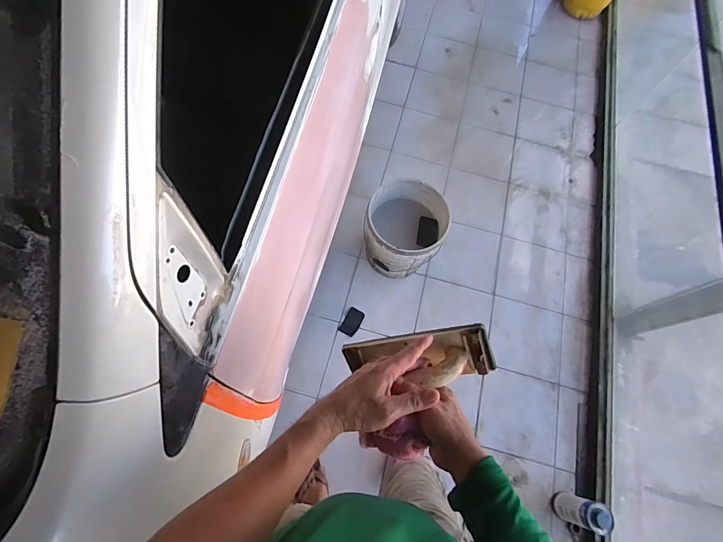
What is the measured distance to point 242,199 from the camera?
0.63 metres

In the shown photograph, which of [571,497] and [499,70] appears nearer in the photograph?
[571,497]

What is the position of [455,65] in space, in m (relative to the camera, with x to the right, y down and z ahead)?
(0.561, -1.230, 2.229)

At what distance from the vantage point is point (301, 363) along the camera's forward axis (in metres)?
1.56

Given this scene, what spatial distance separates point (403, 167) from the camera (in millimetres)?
1888

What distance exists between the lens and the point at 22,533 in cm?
37.2

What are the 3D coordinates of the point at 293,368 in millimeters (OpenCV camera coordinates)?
(-284, 410, 1564)

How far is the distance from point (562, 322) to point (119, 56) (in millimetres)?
1732

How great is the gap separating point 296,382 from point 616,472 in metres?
1.25

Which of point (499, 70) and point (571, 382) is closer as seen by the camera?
point (571, 382)

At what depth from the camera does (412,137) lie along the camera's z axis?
6.437 feet

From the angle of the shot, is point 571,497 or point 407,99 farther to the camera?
point 407,99

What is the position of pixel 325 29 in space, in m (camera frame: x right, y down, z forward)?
(-0.071, -0.473, 0.730)

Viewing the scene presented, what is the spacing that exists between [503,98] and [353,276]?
142.0 cm

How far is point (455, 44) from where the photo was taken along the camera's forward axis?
230.6 centimetres

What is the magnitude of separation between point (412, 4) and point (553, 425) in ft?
8.11

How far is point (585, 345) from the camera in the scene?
1.57 metres

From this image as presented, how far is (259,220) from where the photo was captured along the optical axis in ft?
2.01

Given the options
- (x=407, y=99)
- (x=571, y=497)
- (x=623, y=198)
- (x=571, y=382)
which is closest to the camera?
(x=571, y=497)

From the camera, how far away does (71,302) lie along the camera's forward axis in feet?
1.17

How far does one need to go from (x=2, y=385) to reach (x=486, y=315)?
1.52m

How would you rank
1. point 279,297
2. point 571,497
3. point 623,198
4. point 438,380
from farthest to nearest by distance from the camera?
point 623,198 → point 571,497 → point 279,297 → point 438,380

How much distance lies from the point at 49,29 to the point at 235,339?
417mm
